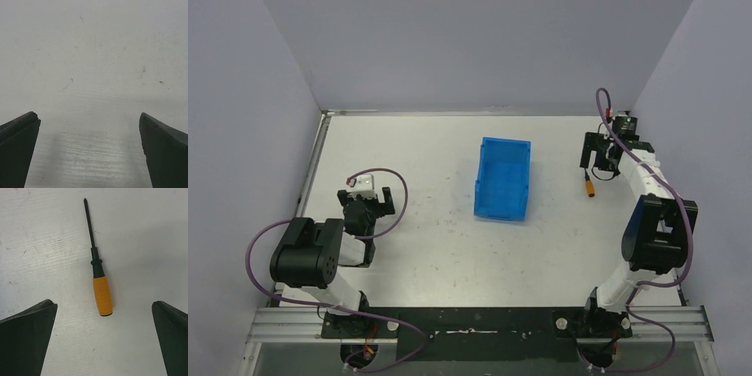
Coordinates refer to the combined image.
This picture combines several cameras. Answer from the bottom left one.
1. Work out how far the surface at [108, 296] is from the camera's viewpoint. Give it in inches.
It's about 9.3 in away.
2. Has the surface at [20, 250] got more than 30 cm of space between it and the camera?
no
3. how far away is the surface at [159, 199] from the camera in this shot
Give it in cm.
Estimated at 22.4 cm.
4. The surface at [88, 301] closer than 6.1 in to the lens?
no
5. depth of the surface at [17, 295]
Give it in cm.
I'd say 26.2 cm.
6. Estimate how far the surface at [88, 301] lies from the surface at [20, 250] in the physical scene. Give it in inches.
Looks like 4.8 in.
